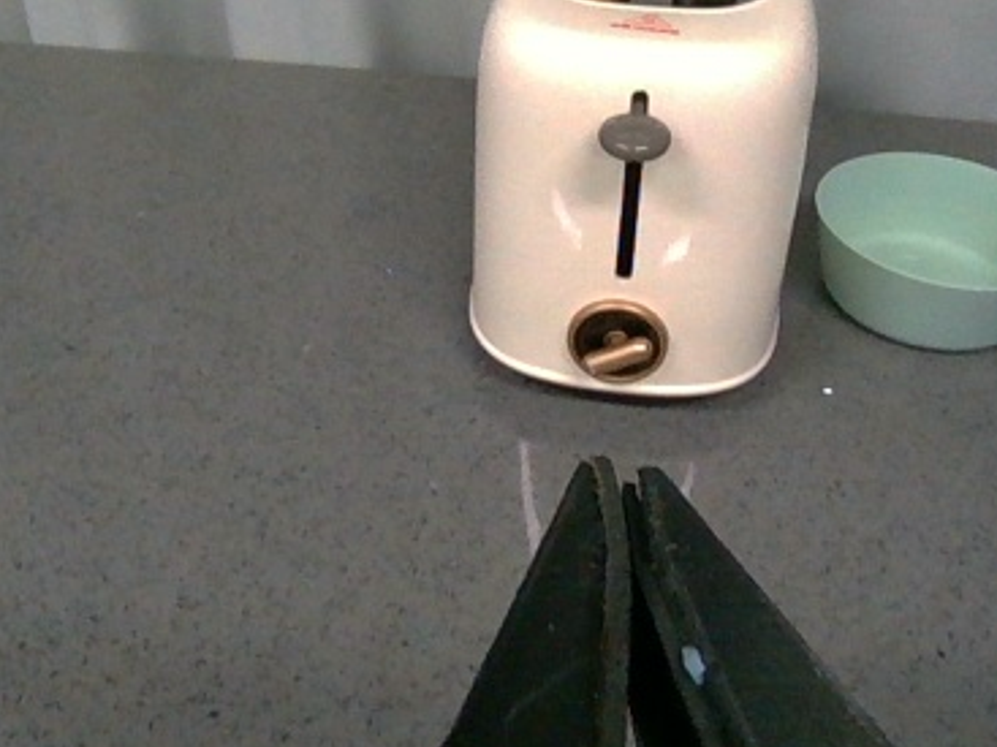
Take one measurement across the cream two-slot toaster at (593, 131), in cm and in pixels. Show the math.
Real size ~ 12.0 cm
Edge pixels: (477, 117), (804, 158)
Size in pixels = sqrt((804 - 477)**2 + (158 - 117)**2) = 330 px
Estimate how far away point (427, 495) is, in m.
0.41
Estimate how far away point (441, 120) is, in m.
0.68
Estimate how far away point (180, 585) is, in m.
0.38
